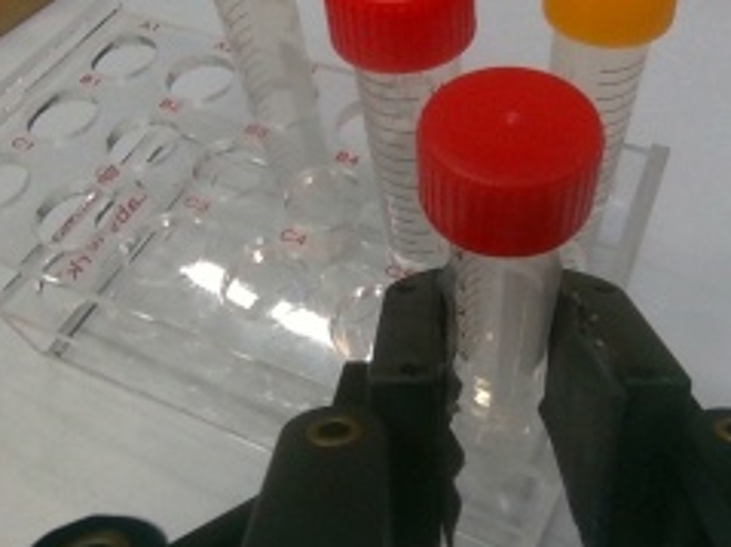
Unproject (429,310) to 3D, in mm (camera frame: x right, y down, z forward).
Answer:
(9, 5, 88)

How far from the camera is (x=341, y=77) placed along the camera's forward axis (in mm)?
163

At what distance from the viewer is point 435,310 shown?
88mm

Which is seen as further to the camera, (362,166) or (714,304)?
(714,304)

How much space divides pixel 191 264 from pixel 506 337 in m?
0.077

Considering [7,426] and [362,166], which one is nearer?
[362,166]

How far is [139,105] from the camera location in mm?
168

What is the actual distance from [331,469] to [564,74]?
0.263 feet

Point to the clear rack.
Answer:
(96, 252)

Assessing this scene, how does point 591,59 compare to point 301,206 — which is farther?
point 301,206

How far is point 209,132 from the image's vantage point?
0.527ft

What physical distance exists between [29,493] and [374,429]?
0.154 meters

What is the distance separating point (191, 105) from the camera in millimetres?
167

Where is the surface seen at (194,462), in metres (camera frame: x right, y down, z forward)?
(-0.046, 0.052, 0.187)

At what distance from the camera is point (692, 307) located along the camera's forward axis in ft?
0.644

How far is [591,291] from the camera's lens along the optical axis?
0.090 metres

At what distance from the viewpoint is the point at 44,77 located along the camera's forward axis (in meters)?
0.175

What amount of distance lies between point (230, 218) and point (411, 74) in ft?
0.213
